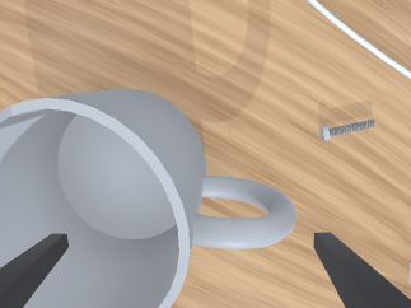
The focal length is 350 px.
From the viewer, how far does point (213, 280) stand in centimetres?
18.7

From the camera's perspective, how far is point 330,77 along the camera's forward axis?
6.31 inches

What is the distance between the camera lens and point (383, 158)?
6.56 inches

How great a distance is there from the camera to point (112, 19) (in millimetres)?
161

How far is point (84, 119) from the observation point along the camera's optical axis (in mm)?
168

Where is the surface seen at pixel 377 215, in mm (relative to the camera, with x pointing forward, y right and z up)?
(173, 95, -33)

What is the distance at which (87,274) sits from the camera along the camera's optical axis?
0.463 feet

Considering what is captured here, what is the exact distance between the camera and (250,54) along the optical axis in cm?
16.1

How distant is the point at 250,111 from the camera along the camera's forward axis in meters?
0.166

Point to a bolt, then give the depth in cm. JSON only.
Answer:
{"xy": [345, 128], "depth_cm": 16.0}

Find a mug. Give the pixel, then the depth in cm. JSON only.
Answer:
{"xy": [102, 206], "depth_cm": 17.7}
